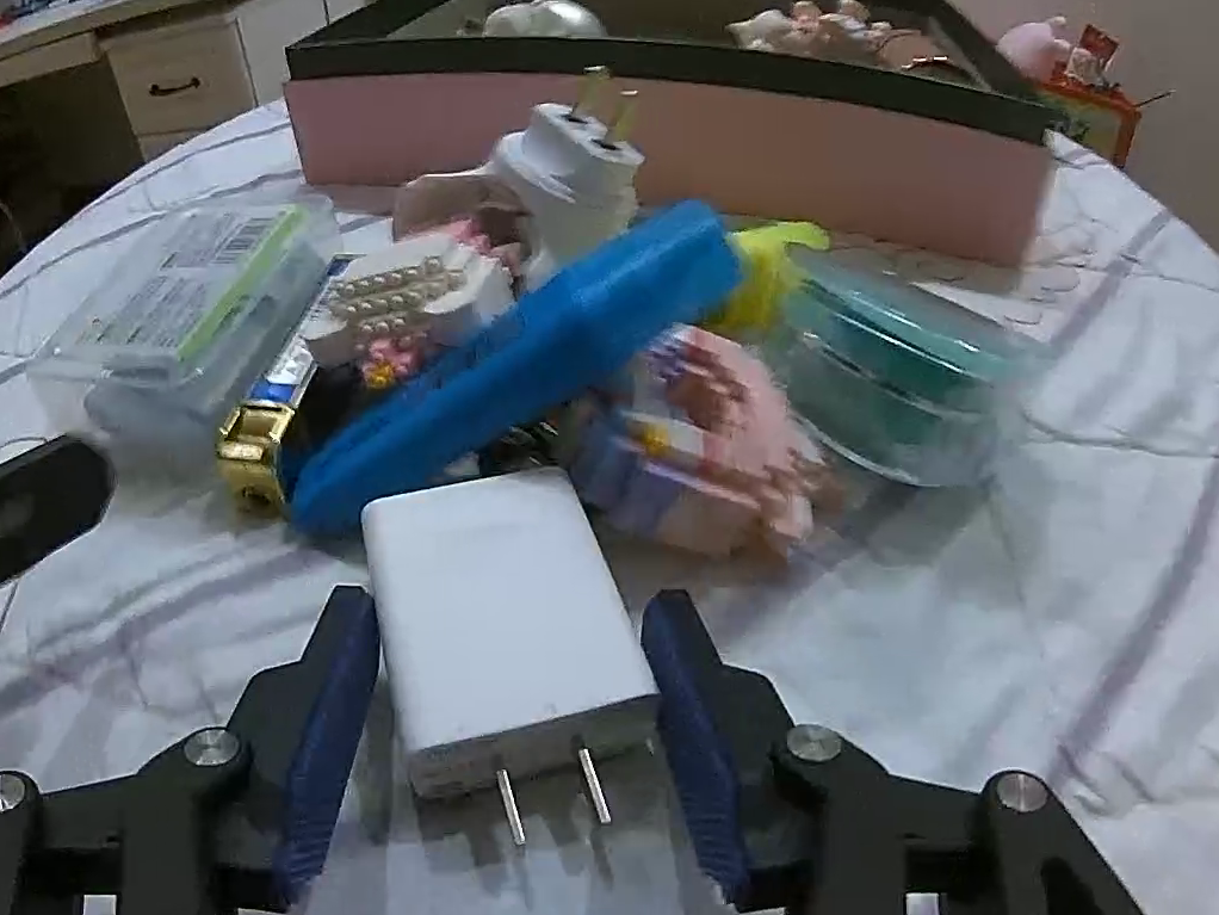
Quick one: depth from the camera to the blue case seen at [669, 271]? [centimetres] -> About 12.2 cm.
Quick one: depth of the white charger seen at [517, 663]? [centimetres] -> About 10.2 cm.
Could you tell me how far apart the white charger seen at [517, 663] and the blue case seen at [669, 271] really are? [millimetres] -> It comes to 69 mm.
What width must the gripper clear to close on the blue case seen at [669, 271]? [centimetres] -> I'd estimate 2.0 cm.
